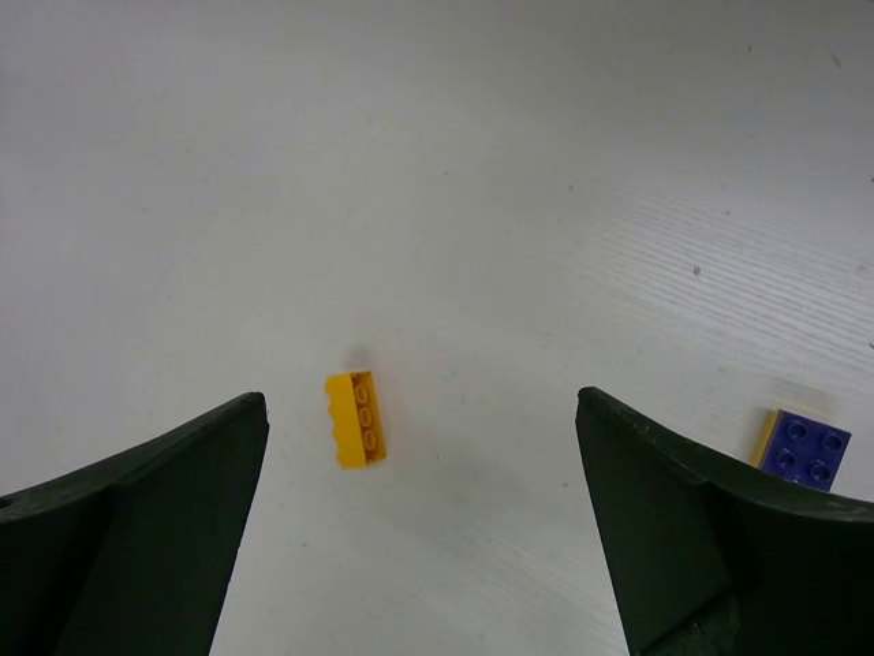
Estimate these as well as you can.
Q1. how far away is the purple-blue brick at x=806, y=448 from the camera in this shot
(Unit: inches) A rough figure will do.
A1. 11 inches

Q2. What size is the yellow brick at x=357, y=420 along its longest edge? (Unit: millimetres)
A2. 63 millimetres

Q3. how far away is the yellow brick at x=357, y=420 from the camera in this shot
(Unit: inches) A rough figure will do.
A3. 14 inches

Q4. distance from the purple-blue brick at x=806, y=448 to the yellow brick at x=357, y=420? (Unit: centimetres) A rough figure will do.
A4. 26 centimetres

